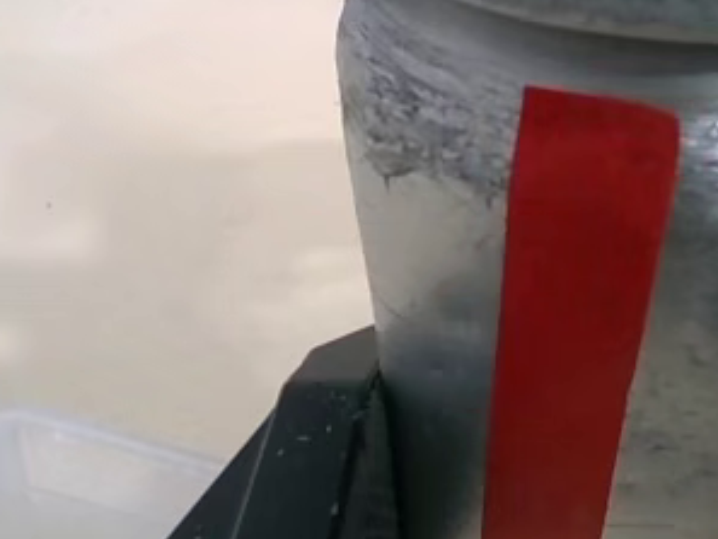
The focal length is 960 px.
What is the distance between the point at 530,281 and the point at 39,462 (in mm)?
244

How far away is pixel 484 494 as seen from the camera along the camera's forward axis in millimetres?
73

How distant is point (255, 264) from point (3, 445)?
0.371ft

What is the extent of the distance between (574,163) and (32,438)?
260mm

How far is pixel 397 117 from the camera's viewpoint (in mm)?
63

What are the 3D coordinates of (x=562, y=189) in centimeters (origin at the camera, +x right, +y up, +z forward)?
(1.3, 0.5, 5.8)

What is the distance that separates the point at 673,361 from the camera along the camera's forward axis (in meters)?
0.06

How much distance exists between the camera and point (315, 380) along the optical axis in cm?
8.2

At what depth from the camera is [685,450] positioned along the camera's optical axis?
6.5 cm

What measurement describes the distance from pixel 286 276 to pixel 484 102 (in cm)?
30.3

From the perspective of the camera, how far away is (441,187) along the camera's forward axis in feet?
0.20

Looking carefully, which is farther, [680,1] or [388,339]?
[388,339]

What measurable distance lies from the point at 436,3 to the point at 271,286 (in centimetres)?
29.7

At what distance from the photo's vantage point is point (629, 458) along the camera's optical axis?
6.6 cm

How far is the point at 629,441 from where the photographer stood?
0.213ft

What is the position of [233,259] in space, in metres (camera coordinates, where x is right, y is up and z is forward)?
(-0.045, 0.003, 0.370)

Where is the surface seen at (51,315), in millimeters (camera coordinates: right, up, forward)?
(-102, -16, 344)

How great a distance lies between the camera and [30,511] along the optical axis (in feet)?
0.86

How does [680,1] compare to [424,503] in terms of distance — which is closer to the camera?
[680,1]

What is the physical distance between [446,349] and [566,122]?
2.0cm
